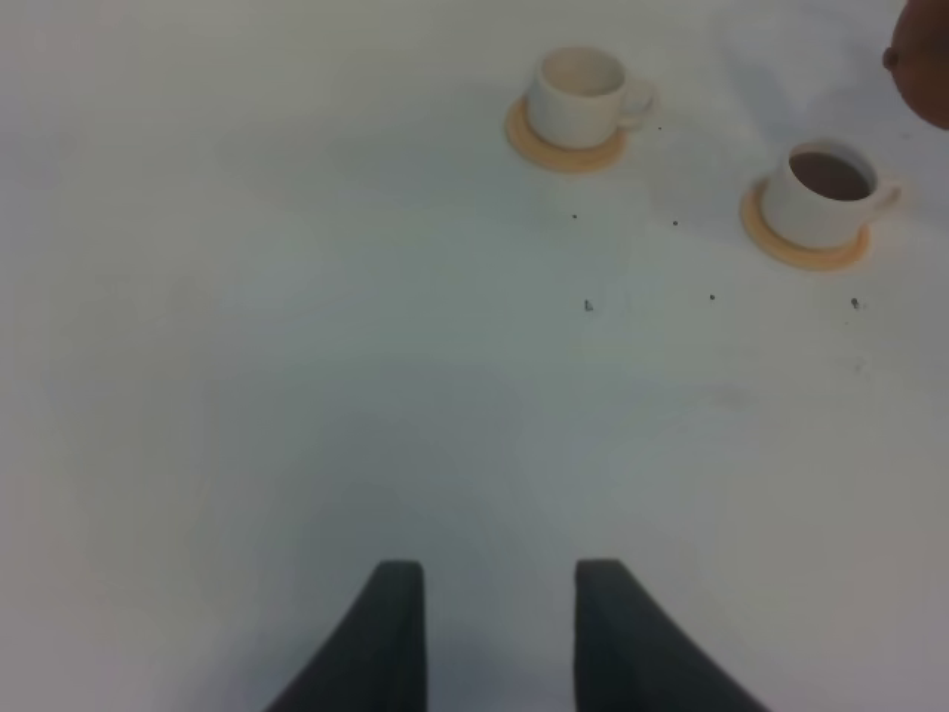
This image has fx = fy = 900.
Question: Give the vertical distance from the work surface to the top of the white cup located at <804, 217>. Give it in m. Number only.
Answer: 0.036

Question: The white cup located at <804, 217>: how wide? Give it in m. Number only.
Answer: 0.053

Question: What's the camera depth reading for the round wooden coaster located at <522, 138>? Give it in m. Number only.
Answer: 0.517

